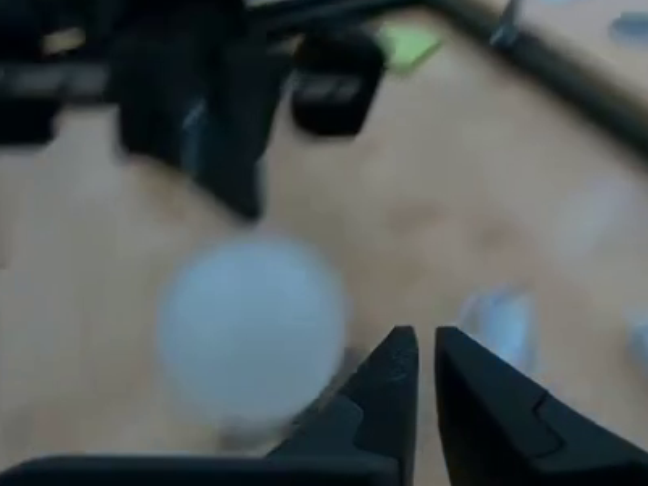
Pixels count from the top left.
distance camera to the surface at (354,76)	0.266 meters
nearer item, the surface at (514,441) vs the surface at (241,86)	The surface at (514,441)
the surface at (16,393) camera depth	0.325 meters
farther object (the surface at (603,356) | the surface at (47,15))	The surface at (603,356)
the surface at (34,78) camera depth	0.213 meters
